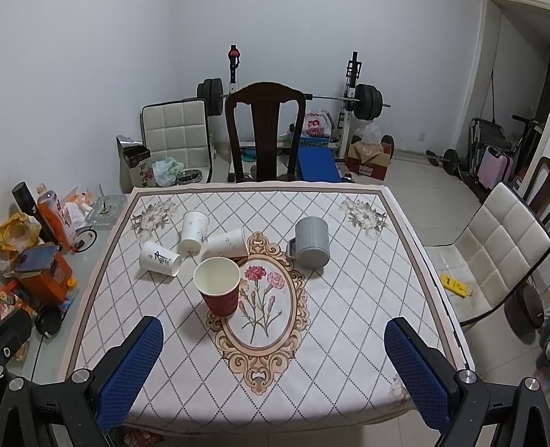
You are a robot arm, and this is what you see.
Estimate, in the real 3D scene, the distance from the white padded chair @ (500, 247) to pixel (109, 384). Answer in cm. 128
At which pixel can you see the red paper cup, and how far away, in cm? (220, 283), 48cm
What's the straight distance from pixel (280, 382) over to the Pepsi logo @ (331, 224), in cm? Pepsi logo not found
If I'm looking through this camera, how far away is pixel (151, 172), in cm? 126
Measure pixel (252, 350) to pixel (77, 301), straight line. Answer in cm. 47
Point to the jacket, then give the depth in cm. No jacket visible
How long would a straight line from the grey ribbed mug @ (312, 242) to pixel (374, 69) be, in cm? 233
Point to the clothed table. (340, 337)
